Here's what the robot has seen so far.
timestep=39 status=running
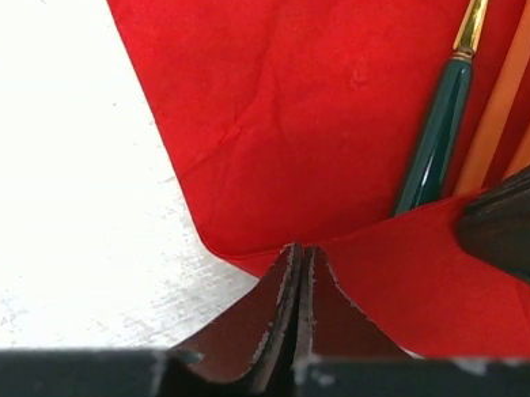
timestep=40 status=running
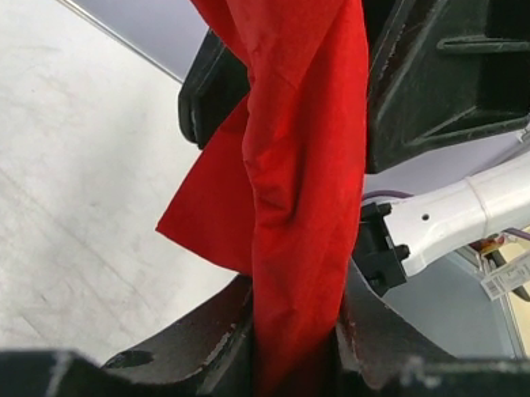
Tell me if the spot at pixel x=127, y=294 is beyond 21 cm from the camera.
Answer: yep
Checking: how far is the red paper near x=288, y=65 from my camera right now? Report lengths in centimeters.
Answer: around 8.2 cm
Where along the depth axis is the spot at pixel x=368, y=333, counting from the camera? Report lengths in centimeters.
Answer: around 8.4 cm
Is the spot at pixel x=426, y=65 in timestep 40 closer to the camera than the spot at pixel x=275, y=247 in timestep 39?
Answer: yep
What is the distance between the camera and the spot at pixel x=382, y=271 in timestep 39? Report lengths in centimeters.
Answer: around 16.8 cm
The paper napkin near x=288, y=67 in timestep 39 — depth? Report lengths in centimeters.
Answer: around 17.3 cm
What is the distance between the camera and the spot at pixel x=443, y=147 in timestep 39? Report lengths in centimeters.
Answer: around 16.8 cm
